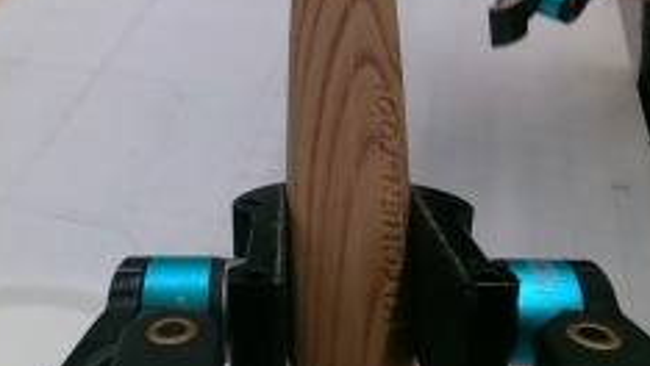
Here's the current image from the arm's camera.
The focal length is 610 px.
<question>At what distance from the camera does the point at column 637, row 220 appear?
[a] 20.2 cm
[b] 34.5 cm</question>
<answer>[b]</answer>
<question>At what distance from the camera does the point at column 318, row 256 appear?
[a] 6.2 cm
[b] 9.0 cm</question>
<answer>[b]</answer>
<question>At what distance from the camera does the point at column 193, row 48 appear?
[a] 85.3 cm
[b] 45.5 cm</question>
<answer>[b]</answer>
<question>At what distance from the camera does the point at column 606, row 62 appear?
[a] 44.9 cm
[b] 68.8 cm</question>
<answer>[a]</answer>
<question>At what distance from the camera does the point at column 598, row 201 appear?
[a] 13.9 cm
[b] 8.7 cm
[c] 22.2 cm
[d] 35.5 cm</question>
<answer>[d]</answer>
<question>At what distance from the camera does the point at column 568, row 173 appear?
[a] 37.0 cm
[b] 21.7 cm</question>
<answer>[a]</answer>
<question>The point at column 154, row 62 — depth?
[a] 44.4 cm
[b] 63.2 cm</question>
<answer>[a]</answer>
